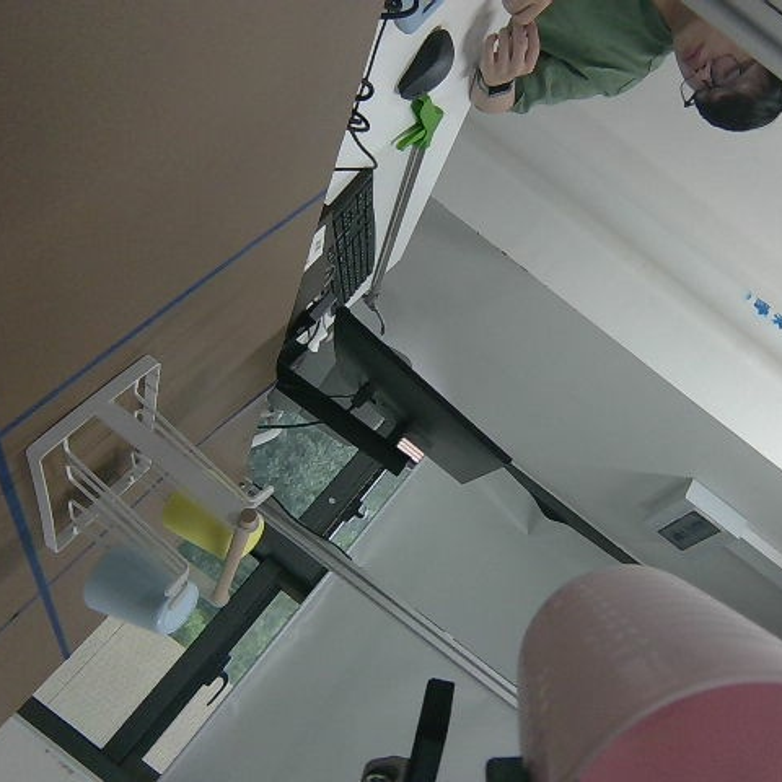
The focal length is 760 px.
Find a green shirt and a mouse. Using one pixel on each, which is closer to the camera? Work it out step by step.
Green shirt: at (600, 44), depth ≈ 137.4 cm
Mouse: at (430, 65), depth ≈ 104.7 cm
Comparison: 104.7 < 137.4
Answer: mouse
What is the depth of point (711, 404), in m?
2.425
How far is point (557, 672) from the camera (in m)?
0.198
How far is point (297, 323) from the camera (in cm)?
126.0
